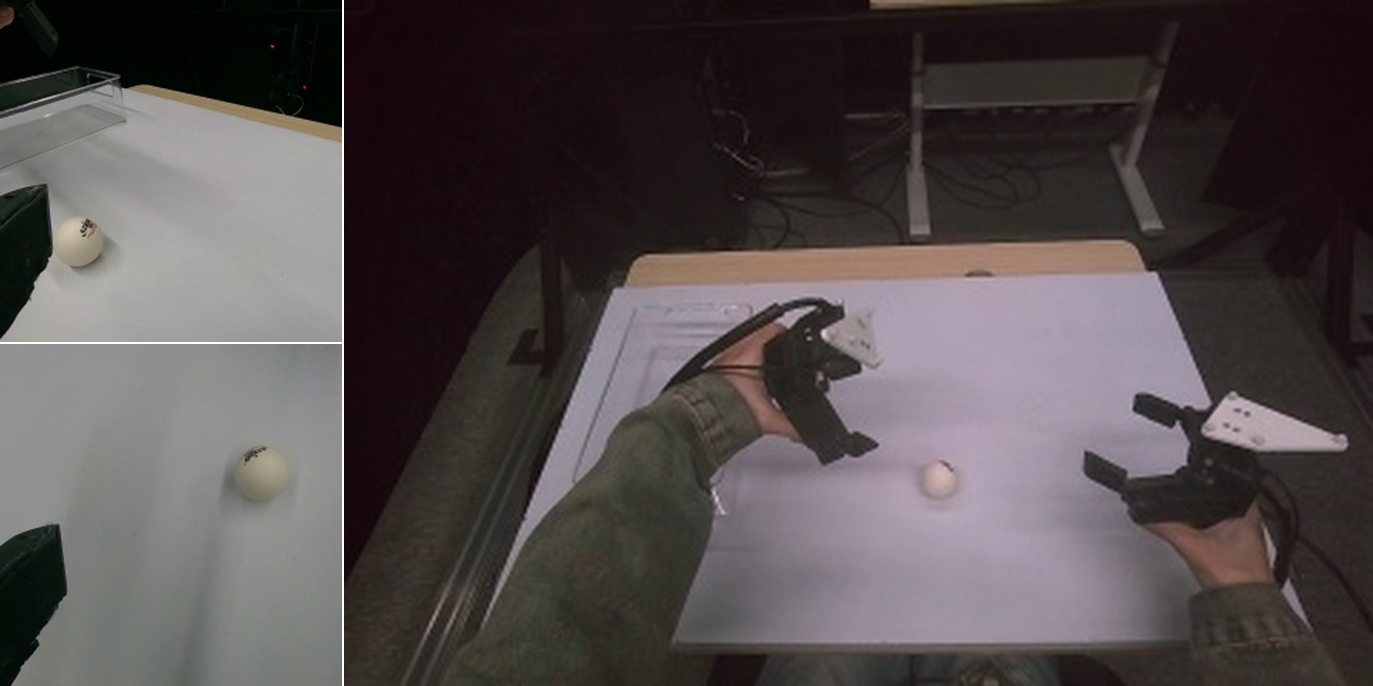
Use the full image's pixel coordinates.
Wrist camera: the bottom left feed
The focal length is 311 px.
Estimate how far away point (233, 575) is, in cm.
23.6
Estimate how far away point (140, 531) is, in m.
0.255
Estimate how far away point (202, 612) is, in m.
0.233
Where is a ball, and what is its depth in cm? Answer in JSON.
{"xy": [261, 474], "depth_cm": 21.2}
